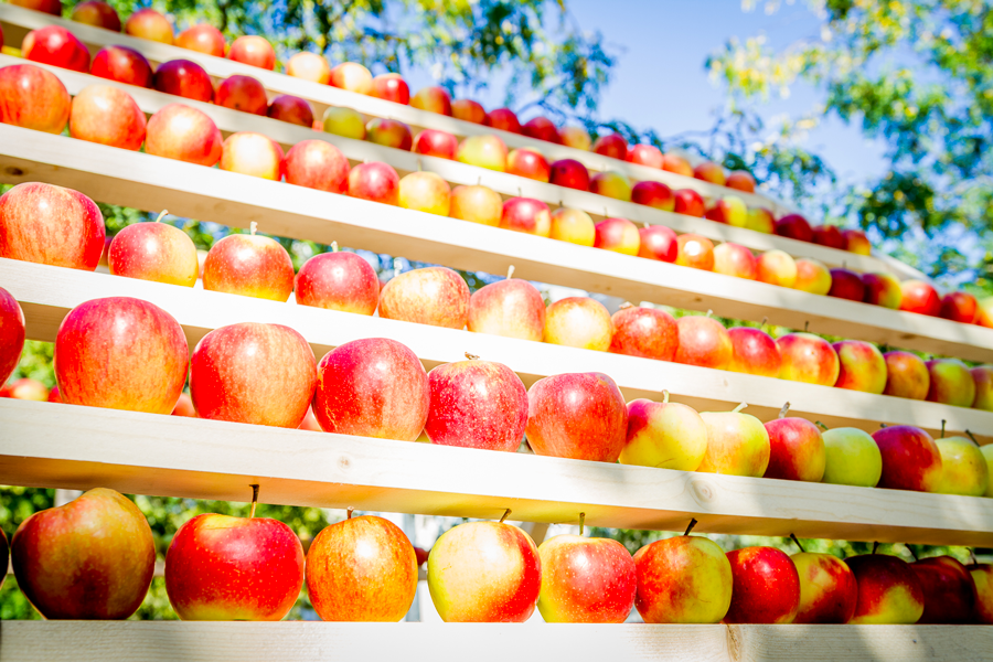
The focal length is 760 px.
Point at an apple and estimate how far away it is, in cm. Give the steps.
Position in the image: (85, 557)
Edge pixels: (14, 572), (155, 544)
Span in pixels = √((155 - 14)² + (572 - 544)²) = 144 px
Actual span ≈ 8.0 cm
Depth = focal length · actual span / span in pixels = 760 · 8.0 / 144 = 42.2 cm
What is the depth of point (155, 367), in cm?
48.1
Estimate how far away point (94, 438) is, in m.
0.410
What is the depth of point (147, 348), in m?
0.478
